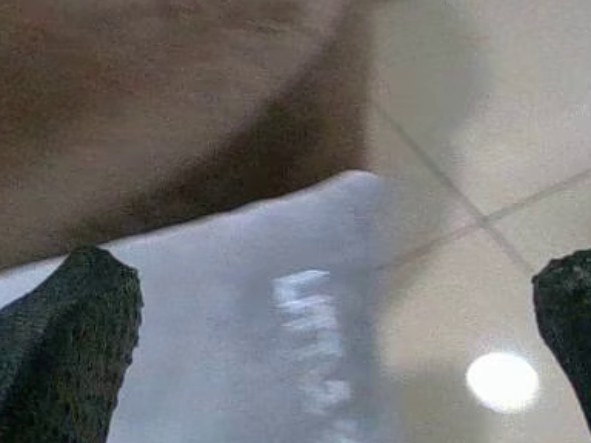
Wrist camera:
Q: In this image, which is closer: the surface at (71, 439) or the surface at (177, 77)?
Options: the surface at (177, 77) | the surface at (71, 439)
A: the surface at (71, 439)
Q: How much distance separates the camera from the surface at (317, 23)?
Options: 465 millimeters | 215 millimeters | 99 millimeters
A: 465 millimeters
Q: distance camera the surface at (259, 345)
Options: 163 millimeters | 331 millimeters
A: 331 millimeters
